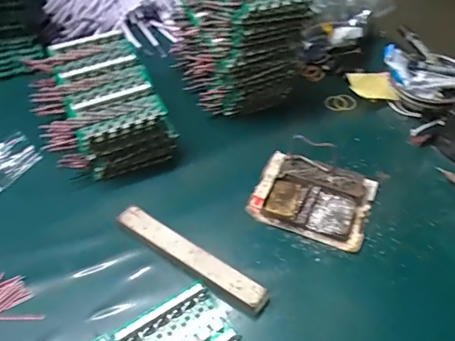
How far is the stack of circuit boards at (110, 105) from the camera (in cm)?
57.2
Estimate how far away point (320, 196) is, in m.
0.520
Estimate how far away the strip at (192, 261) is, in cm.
46.9
